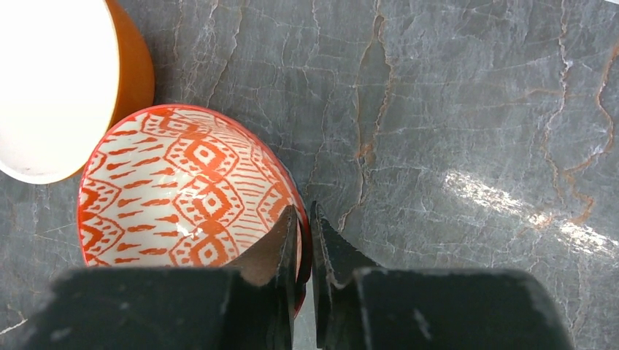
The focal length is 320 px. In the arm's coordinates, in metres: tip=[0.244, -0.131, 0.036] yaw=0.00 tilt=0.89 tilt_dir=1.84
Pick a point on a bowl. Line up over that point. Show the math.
Bowl: pixel (76, 65)
Where the gripper would land: (321, 203)
Offset right in the image: about -0.146 m
Offset up in the image: about 0.083 m
Image right, in the arm's axes = (cos(yaw), sin(yaw)) = (cos(0.00), sin(0.00)) = (1.000, 0.000)
Image up, in the arm's axes = (-sin(yaw), cos(yaw)) = (0.000, 1.000)
Move = offset right * image right + offset up * image up = -0.146 * (1.000, 0.000) + 0.083 * (0.000, 1.000) = (-0.146, 0.083) m
Target = tip + move = (0.244, -0.131) + (-0.146, 0.083) = (0.098, -0.048) m
Distance to move = sqrt((-0.146)^2 + 0.083^2) = 0.168 m
Lined up already (within 0.02 m)? 0.168 >= 0.02, so no
